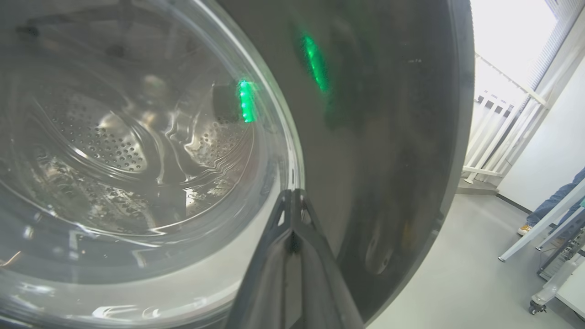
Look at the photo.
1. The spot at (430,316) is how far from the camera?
717 mm
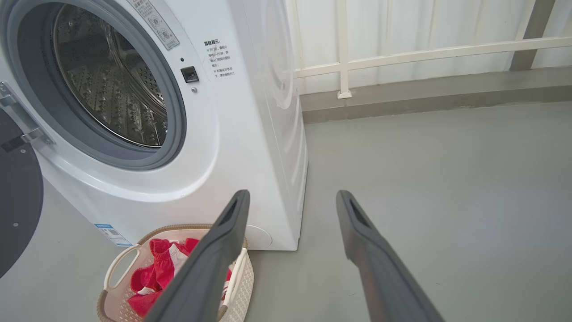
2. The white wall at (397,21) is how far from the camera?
1011 mm
